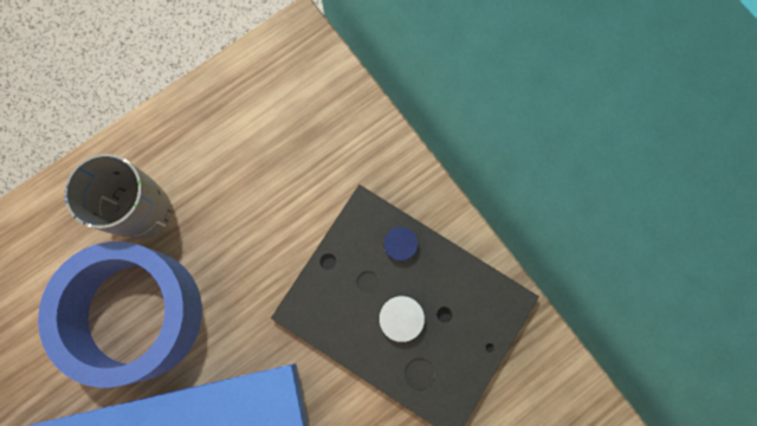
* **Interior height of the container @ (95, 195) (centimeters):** 7cm
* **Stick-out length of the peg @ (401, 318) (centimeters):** 1cm
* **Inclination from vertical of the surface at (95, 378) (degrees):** 90 degrees
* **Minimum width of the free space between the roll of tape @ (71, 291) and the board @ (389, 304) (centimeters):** 6cm
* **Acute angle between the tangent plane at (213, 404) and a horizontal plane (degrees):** 0 degrees
